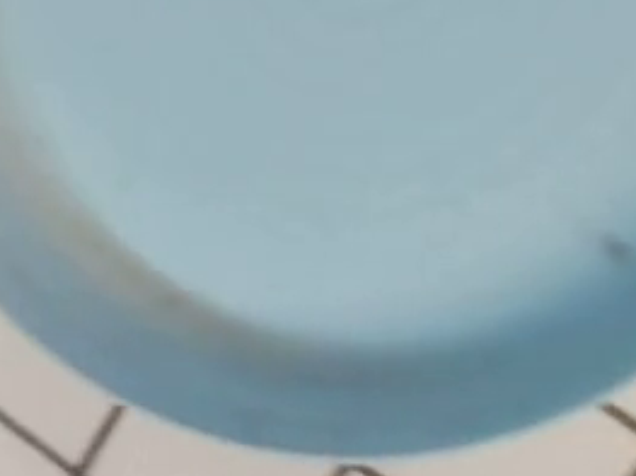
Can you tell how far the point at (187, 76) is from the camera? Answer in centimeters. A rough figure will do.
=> around 31 cm
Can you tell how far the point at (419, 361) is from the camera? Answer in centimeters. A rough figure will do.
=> around 31 cm
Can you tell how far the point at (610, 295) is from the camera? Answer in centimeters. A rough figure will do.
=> around 29 cm
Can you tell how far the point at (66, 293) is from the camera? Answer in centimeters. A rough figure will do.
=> around 33 cm
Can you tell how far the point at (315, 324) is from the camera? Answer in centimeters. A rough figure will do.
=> around 31 cm
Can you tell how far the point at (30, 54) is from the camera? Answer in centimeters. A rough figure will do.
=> around 32 cm
